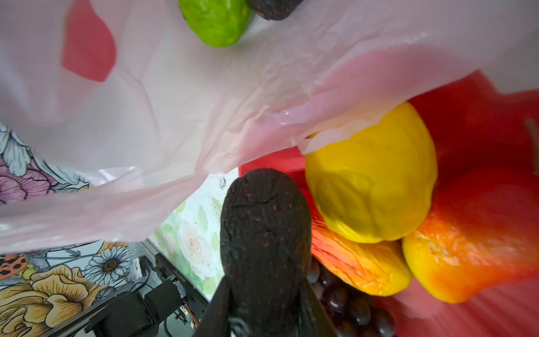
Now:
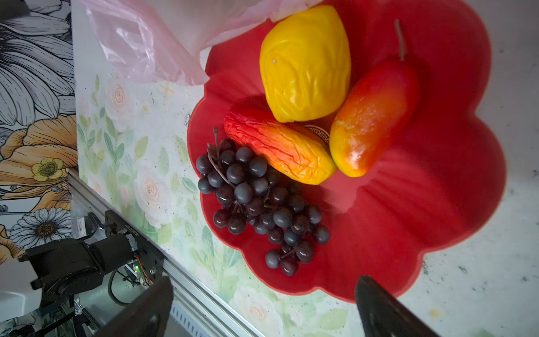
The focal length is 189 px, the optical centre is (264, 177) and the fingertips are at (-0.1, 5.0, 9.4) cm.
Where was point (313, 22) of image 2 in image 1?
[388, 148]
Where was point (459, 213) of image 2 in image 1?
out of view
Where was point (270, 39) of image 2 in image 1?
[323, 159]
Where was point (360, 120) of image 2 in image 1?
[459, 251]
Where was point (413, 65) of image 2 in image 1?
out of view
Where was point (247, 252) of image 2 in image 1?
out of view
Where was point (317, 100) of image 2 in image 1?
[390, 226]
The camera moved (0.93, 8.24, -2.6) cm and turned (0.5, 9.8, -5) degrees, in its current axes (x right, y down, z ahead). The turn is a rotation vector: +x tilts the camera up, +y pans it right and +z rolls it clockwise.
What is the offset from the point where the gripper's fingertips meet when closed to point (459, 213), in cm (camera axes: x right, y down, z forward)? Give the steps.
In image 1: out of view, so can't triangulate
Estimated depth ≈ 12.4 cm
Right of the camera ≈ 12.9 cm
Down from the camera ≈ 2.2 cm
From the fingertips = (right, down, depth) − fingertips = (12.9, 2.2, 12.4) − (-0.1, 5.0, 9.4) = (13.0, -2.8, 3.0) cm
Would the fingertips close on that exact spot? no
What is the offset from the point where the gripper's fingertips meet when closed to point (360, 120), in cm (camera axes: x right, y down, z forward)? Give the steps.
In image 1: (459, 251)
Lens distortion: small
Corrected for the turn = (459, 251) rotated by (-0.5, -9.8, 5) degrees = (396, 256)
Parallax in y = 256 − 120 = 136 px
Pixels from centre = 256 − 177 = 79 px
Depth = (focal length × move down − pixels from centre × move ahead) / parallax = (189 × 8.24 − 79 × (-2.6)) / 136 = (1557.36 − (-205.4)) / 136 = 1762.76 / 136 = 13.0 cm
Right of the camera ≈ 6.6 cm
Down from the camera ≈ -3.7 cm
From the fingertips = (right, down, depth) − fingertips = (6.6, -3.7, 13.0) − (-0.1, 5.0, 9.4) = (6.7, -8.7, 3.6) cm
Would the fingertips close on that exact spot? no
